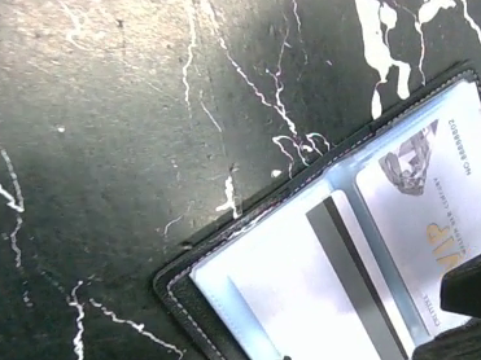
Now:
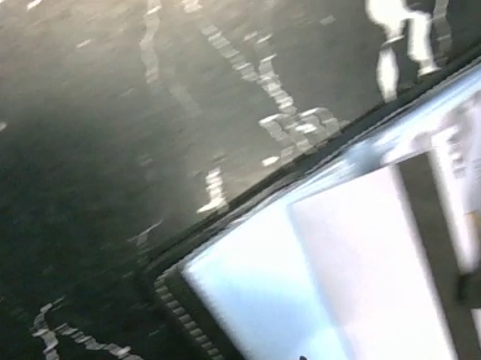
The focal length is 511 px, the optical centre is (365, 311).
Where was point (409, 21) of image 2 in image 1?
[394, 68]
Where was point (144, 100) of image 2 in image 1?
[178, 115]
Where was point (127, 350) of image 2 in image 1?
[142, 327]
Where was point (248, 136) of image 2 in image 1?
[259, 151]
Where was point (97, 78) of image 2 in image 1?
[142, 95]
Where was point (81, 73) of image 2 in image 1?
[130, 90]
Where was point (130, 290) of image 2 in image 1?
[151, 273]
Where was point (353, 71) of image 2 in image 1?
[348, 105]
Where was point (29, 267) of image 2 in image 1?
[70, 246]
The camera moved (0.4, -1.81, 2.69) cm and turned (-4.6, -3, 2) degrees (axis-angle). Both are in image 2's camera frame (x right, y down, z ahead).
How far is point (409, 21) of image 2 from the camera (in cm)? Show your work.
In image 1: (394, 68)
Lens distortion: small
With the camera's turn undone = (394, 68) rotated by (4.6, 3, -2) degrees = (413, 13)
Shift in y = 13 - 21 = -8 px, too small to triangulate
Estimated depth ≈ 16.2 cm
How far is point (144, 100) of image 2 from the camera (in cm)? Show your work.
In image 1: (178, 115)
Lens distortion: small
With the camera's turn undone = (178, 115) rotated by (4.6, 3, -2) degrees = (195, 77)
Shift in x = 195 - 144 = 51 px
Pixels from centre = 195 - 365 = -170 px
Depth = (focal length × move right - pixels from centre × move ahead) / shift = (511 × 0.4 - (-170) × 2.69) / 51 = (204.4 - (-457.3)) / 51 = 661.7 / 51 = 13.0 cm
